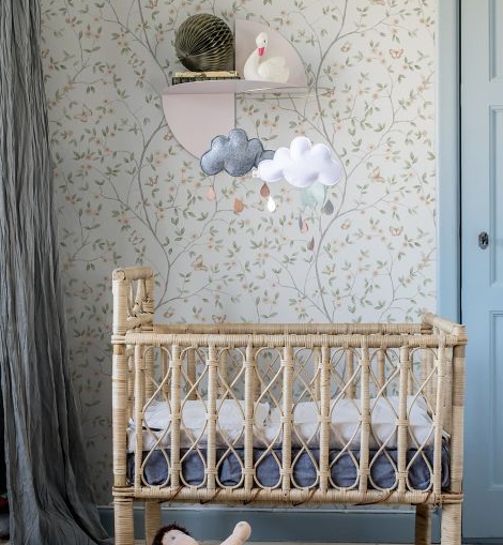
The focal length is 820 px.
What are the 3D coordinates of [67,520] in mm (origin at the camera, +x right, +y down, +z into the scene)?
(-550, 744, 2419)

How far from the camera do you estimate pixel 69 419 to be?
256cm

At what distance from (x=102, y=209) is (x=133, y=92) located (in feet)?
1.34

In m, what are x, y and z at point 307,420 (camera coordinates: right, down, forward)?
(0.14, 0.38, 2.11)

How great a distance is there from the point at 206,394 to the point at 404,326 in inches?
28.1

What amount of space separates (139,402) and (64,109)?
3.99 ft

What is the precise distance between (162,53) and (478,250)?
48.9 inches

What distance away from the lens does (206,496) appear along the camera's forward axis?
2.03 m

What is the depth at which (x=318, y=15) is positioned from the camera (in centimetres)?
274

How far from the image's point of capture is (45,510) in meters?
2.38

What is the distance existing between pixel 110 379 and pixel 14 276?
63cm

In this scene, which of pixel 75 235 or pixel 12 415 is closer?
pixel 12 415

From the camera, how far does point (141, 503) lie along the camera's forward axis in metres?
2.75

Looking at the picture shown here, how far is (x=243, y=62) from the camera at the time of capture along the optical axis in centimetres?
273

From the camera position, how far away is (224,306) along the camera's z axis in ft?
9.11

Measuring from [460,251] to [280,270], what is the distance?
1.96ft

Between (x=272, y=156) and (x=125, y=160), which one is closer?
(x=272, y=156)

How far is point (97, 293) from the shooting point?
2.79 meters

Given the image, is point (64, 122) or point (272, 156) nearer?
point (272, 156)

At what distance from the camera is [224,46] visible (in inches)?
102

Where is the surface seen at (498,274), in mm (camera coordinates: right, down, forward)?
(815, 8, 2739)
